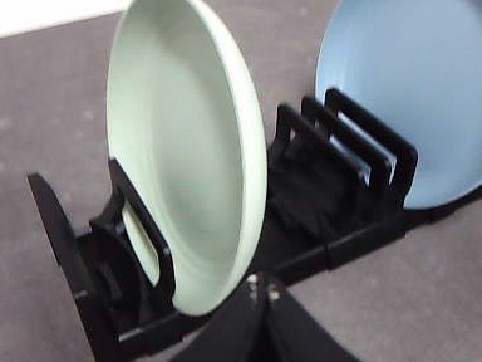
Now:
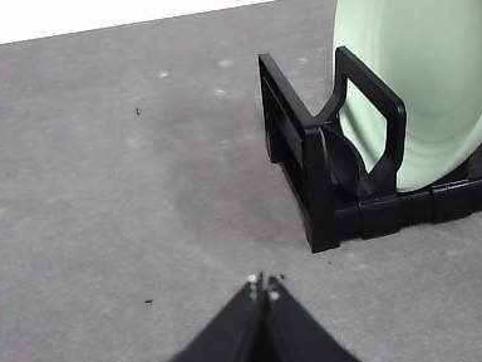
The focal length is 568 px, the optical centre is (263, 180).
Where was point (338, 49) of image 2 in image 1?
[111, 160]
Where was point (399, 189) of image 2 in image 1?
[178, 309]
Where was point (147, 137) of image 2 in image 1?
out of view
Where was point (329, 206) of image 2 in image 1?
[109, 336]
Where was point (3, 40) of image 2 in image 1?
out of view
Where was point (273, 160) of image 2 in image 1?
[60, 262]
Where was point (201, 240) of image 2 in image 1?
out of view
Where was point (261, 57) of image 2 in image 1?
[31, 176]
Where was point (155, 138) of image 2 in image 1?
out of view
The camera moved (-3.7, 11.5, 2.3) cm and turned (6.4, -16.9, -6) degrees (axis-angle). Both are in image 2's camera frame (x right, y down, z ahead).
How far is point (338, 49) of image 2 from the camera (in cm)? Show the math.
In image 1: (111, 160)
Lens distortion: small
Without the rotation = (111, 160) rotated by (-6.4, 16.9, 6) degrees = (281, 217)
Shift in y = 217 - 49 = 168 px
Pixels from centre = 217 - 180 = 37 px
Depth = (focal length * move down - pixels from centre * move ahead) / shift = (568 * 11.5 - 37 * 2.3) / 168 = (6532 - 85.1) / 168 = 6446.9 / 168 = 38.4 cm
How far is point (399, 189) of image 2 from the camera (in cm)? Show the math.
In image 1: (178, 309)
Lens distortion: small
Without the rotation = (178, 309) rotated by (-6.4, 16.9, 6) degrees = (330, 376)
Shift in y = 376 - 189 = 187 px
Pixels from centre = 376 - 180 = 196 px
Depth = (focal length * move down - pixels from centre * move ahead) / shift = (568 * 11.5 - 196 * 2.3) / 187 = (6532 - 450.8) / 187 = 6081.2 / 187 = 32.5 cm
